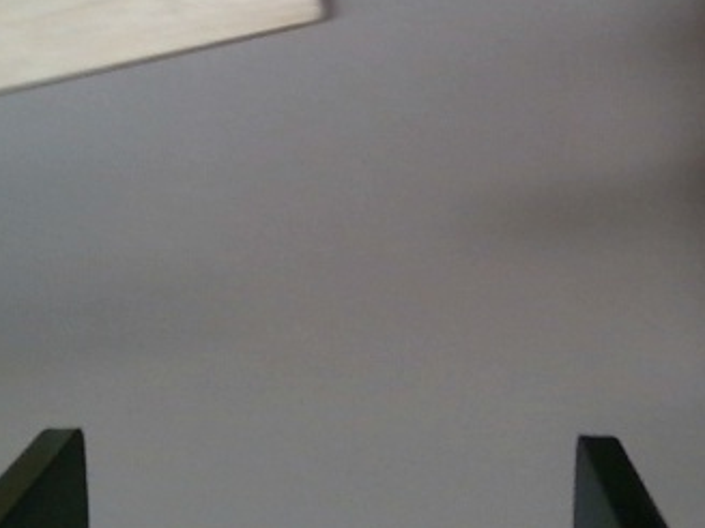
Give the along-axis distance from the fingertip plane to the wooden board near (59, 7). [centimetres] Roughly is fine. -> 29 cm or so.
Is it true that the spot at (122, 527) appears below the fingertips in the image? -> Yes.
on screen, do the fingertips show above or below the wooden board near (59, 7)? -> The fingertips appear below the wooden board near (59, 7) in the photo.
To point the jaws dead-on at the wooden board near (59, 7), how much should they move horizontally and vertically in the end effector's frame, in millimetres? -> Shift 162 mm left and 102 mm up.
